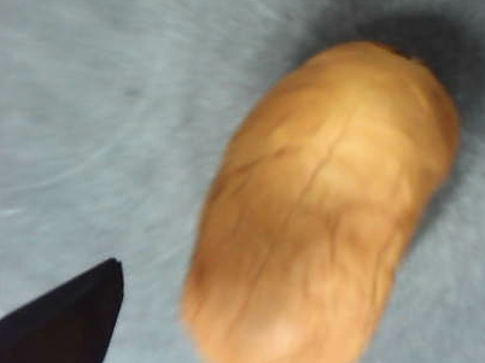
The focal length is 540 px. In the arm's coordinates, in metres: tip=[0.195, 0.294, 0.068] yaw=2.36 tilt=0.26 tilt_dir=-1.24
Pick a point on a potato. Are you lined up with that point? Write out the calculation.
Potato: at (334, 164)
Where the gripper would land: (320, 274)
Offset right in the image: about 0.004 m
Offset up in the image: about 0.028 m
Image right, in the arm's axes = (cos(yaw), sin(yaw)) = (cos(2.36), sin(2.36)) = (-0.710, 0.704)
Image up, in the arm's axes = (-sin(yaw), cos(yaw)) = (-0.704, -0.710)
Move = offset right * image right + offset up * image up = 0.004 * (-0.710, 0.704) + 0.028 * (-0.704, -0.710) = (-0.023, -0.017) m
New position = tip + move = (0.195, 0.294) + (-0.023, -0.017) = (0.172, 0.277) m
Length of the move = sqrt((-0.023)^2 + (-0.017)^2) = 0.029 m
Lined up (within 0.02 m)? 0.029 >= 0.02, so no
